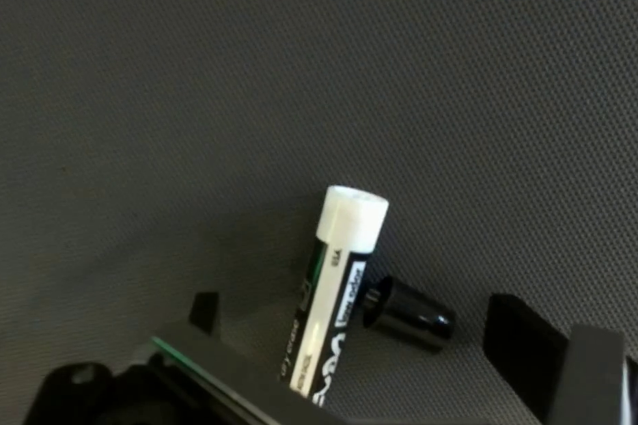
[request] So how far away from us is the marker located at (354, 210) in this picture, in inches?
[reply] 5.5 in
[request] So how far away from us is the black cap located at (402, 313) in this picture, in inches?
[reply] 6.3 in
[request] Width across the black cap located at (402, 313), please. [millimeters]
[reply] 17 mm
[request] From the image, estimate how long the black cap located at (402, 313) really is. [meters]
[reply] 0.030 m
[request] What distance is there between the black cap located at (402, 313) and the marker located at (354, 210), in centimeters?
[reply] 4.3 cm
